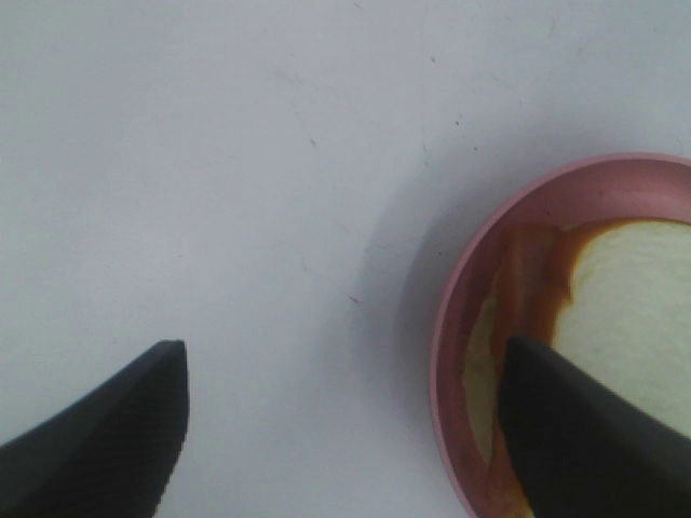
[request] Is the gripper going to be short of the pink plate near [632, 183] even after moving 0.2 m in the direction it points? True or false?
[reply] False
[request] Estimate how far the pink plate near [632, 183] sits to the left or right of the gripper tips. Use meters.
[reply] Probably 0.142 m right.
